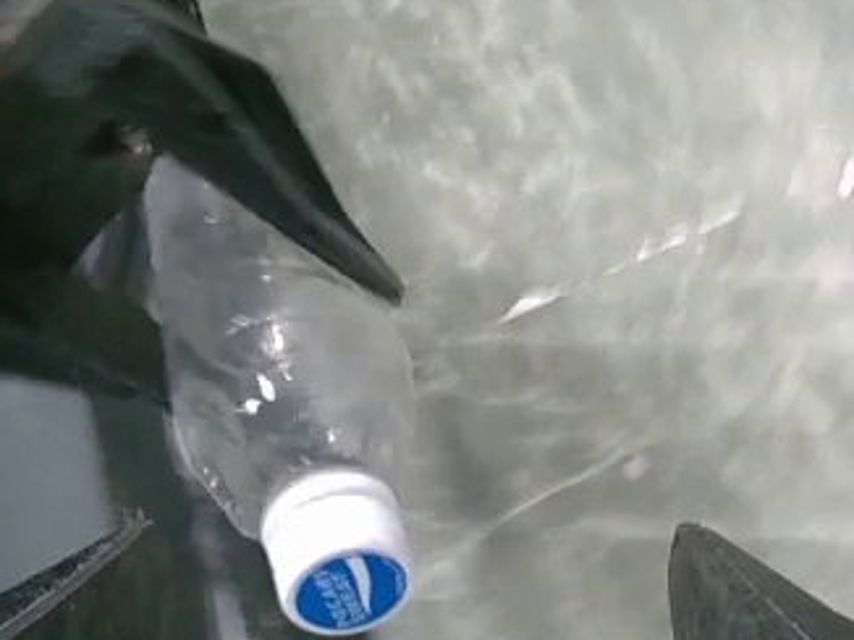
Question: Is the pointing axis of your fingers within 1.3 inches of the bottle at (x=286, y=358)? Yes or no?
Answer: No.

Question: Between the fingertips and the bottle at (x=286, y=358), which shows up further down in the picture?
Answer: The fingertips.

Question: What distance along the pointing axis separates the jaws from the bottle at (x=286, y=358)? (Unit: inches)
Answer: About 3.5 inches.

